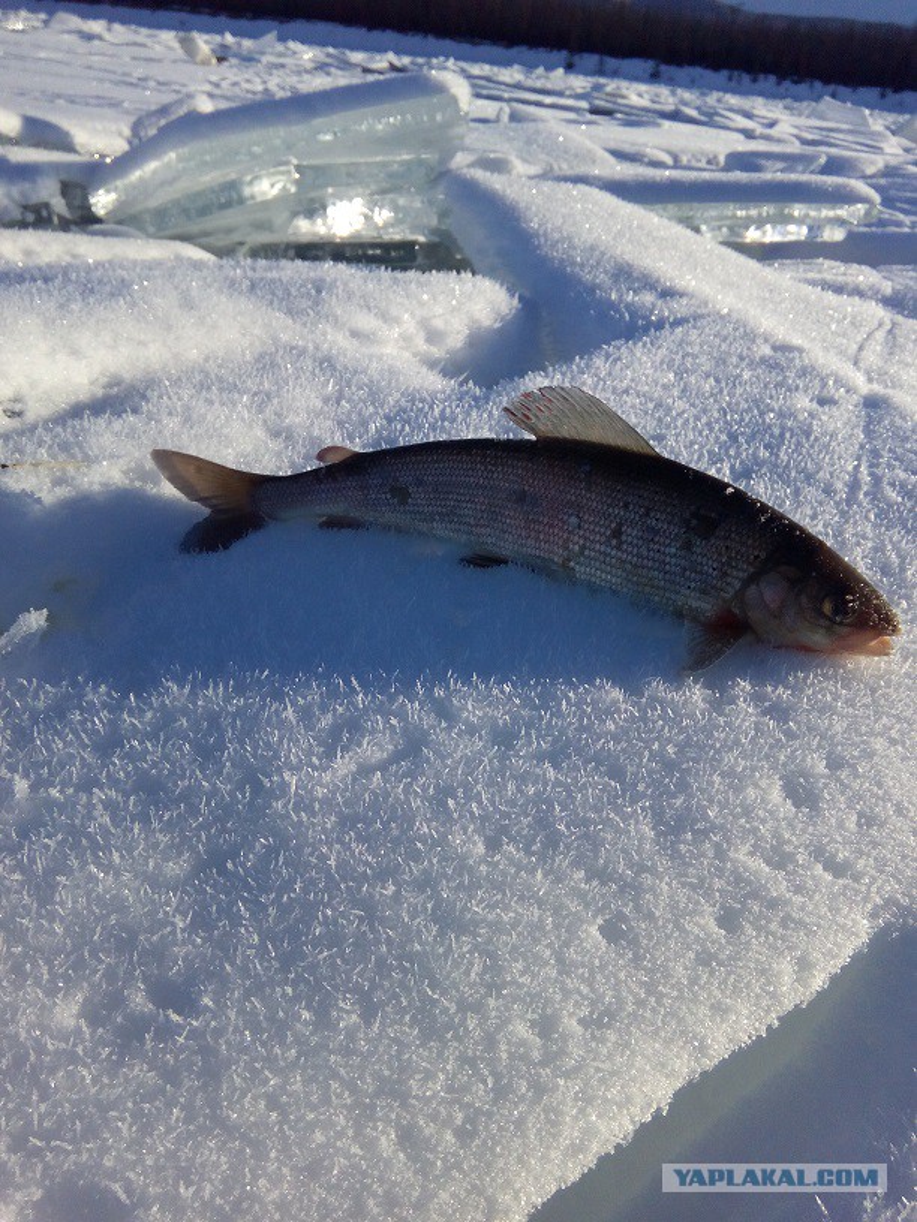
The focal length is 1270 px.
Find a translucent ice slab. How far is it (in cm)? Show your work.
Location: (295, 168)
Endpoints: (89, 201), (460, 138)
Apparent size = sqrt((460 - 89)**2 + (201 - 138)**2) = 376 px
True size ~ 60.0 cm
Distance from the camera = focal length * true size / apparent size = 1270 * 60.0 / 376 = 202.7 cm
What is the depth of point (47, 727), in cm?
84.4
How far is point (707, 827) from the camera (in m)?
0.79
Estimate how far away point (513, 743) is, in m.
0.83
